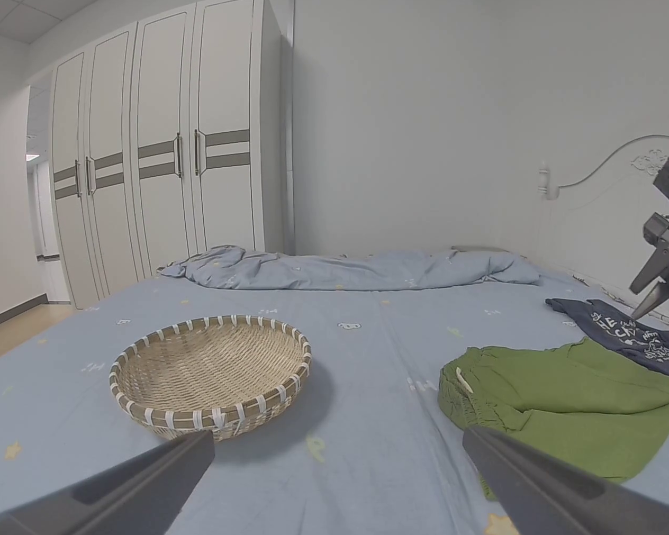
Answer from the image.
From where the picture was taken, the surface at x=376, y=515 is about 191 mm away.
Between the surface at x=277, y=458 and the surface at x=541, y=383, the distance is 377 mm.
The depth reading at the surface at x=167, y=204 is 1370 mm.
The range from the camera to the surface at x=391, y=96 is 1707 mm.
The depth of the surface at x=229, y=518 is 181 mm.
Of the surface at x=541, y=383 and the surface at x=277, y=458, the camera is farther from the surface at x=541, y=383.
